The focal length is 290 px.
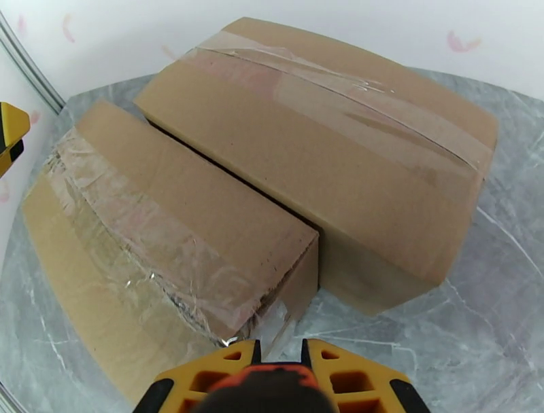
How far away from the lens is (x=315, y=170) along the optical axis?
0.14 meters

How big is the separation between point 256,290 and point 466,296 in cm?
25.3

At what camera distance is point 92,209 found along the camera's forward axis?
0.15 metres

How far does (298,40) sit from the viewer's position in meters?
0.18

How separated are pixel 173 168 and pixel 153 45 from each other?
0.41 m

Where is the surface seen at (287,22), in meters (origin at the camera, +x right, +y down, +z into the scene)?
(0.012, -0.279, 0.365)

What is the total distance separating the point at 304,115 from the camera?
15.1 centimetres

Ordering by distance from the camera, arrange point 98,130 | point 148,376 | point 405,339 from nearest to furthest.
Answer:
point 148,376 < point 98,130 < point 405,339

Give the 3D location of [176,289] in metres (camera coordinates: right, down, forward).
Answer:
(-0.049, 0.039, 0.126)

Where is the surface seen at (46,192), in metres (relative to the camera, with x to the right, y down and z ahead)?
(-0.186, -0.011, 0.167)

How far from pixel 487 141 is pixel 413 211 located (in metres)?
0.07

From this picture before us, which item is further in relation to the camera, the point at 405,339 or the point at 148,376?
the point at 405,339

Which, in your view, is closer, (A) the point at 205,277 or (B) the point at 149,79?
(A) the point at 205,277

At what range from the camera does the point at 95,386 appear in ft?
0.81

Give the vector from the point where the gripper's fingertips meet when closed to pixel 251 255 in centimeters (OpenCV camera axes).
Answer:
(-1.5, -2.7, 3.9)

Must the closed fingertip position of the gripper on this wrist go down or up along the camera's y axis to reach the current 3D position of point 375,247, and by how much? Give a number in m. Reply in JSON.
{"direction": "up", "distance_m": 0.031}

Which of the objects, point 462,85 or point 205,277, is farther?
point 462,85

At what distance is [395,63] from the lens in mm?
161

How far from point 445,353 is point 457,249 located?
0.640ft

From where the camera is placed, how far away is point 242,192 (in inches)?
5.62

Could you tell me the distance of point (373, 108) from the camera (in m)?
0.14

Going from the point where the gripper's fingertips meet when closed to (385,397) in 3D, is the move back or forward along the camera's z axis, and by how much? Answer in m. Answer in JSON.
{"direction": "back", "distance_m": 0.037}

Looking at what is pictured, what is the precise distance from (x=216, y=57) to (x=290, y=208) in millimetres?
128

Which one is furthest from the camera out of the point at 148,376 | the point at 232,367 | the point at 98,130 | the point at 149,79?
the point at 149,79

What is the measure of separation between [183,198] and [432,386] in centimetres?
28.8

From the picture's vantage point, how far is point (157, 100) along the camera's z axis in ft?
0.60

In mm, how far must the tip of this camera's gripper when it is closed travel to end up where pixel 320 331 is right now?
187
